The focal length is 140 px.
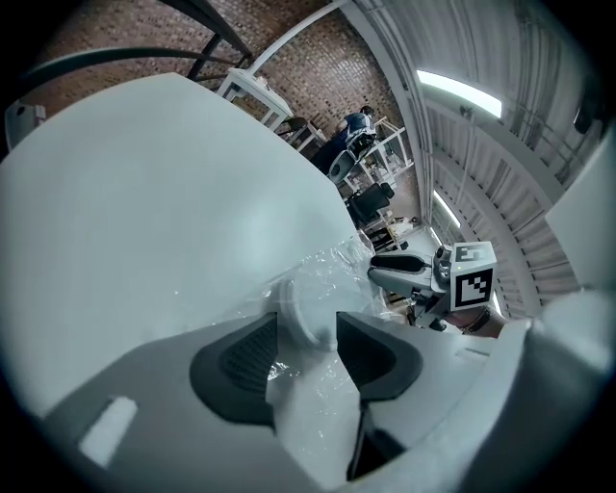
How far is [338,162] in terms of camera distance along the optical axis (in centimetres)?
188.4

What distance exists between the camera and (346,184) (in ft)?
11.013

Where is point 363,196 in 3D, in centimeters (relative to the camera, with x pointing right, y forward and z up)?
(111.7, 271.3, 93.6)

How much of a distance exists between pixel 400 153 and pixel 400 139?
405 mm

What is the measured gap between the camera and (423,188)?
394.4 cm

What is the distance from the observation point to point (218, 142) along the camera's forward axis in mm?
158

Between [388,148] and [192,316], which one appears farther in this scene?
[388,148]

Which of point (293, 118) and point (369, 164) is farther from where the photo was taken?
point (369, 164)

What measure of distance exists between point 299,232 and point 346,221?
23.3cm

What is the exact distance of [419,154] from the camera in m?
2.855

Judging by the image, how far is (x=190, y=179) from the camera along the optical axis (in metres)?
0.108

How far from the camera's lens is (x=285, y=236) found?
0.588 ft

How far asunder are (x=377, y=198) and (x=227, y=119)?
2971 mm

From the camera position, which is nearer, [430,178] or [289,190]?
[289,190]

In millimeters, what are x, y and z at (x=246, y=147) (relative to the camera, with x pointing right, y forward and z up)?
(-99, 204, 158)

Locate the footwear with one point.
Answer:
(305, 324)

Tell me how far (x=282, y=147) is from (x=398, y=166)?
3.337 m

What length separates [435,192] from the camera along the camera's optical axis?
3.320 m
